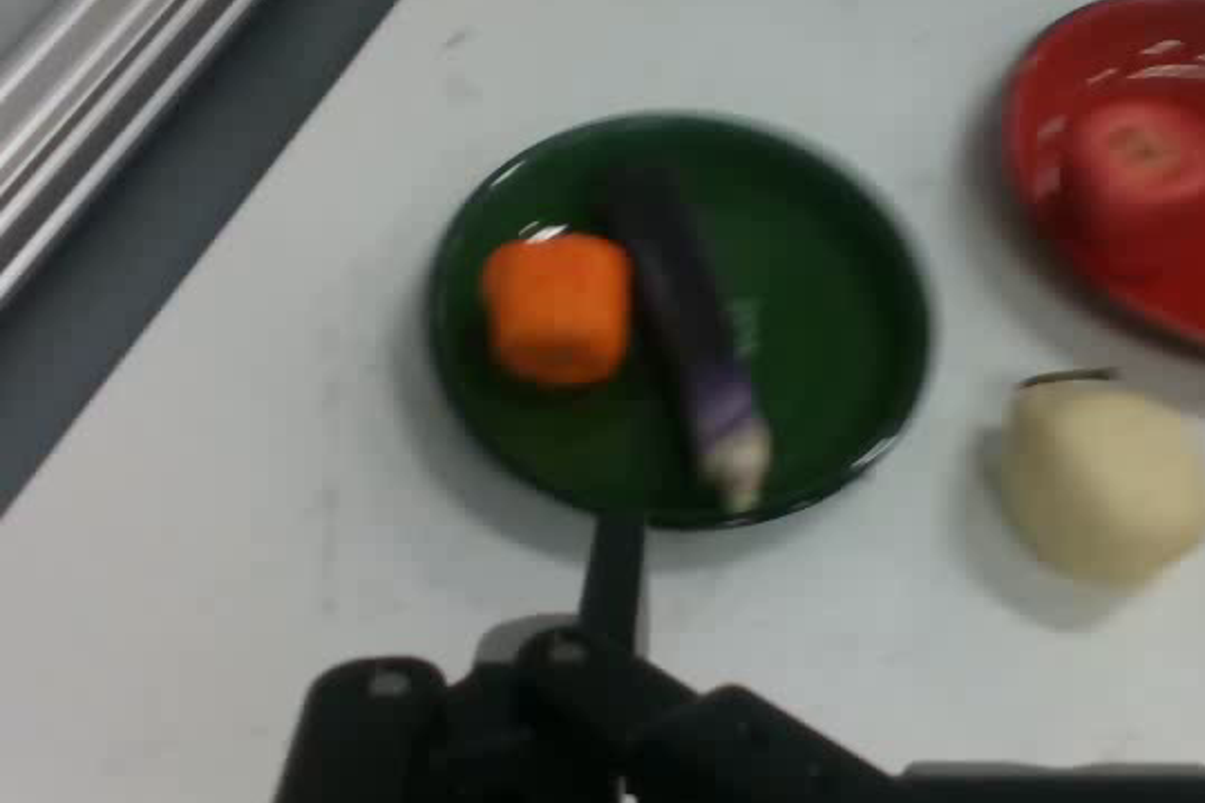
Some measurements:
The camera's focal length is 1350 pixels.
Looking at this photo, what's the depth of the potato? Approx. 0.517 meters
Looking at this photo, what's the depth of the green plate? Approx. 0.609 meters
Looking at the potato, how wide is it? Approx. 0.082 meters
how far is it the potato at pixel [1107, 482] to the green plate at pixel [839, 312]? Approx. 0.146 meters
